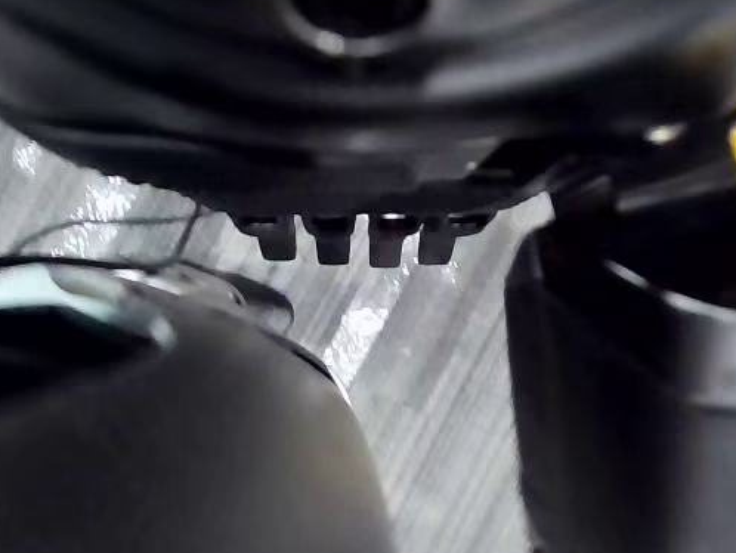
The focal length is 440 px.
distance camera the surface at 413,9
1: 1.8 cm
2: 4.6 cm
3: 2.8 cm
2
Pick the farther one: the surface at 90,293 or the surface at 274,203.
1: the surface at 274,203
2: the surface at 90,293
2
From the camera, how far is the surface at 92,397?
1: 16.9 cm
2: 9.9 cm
2
